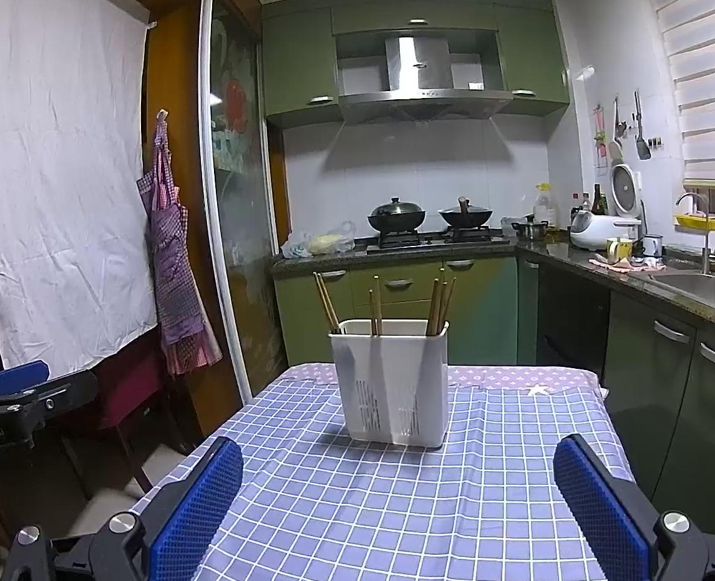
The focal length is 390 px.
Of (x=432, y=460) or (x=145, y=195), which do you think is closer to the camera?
(x=432, y=460)

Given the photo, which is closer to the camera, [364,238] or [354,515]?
[354,515]

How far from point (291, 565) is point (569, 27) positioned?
2682 millimetres

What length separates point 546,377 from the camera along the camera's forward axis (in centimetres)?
60.6

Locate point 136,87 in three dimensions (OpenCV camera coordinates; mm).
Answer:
(-936, -871, 1252)

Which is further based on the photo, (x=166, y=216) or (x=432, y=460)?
(x=166, y=216)

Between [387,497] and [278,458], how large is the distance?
0.17 m

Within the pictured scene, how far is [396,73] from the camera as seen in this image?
196.8cm

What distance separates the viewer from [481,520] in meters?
0.33

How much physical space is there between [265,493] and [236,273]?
128.9cm

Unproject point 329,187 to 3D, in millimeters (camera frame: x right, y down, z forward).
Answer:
(-187, -659, 2400)

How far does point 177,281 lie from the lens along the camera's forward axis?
1.37 meters

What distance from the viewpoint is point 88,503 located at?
1269mm

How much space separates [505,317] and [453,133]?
1220mm

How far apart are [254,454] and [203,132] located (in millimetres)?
1209

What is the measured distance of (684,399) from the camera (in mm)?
637

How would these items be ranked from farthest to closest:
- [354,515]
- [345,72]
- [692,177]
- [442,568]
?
[345,72]
[692,177]
[354,515]
[442,568]

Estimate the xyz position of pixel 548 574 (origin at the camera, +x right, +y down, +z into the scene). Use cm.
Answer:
(16.4, 24.6, 23.7)

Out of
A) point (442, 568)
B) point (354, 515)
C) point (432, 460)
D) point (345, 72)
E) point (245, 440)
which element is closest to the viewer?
point (442, 568)

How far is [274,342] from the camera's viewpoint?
6.518 feet

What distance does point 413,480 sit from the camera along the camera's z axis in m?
0.41

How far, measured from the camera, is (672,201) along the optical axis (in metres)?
1.22

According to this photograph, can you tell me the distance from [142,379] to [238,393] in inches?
16.83
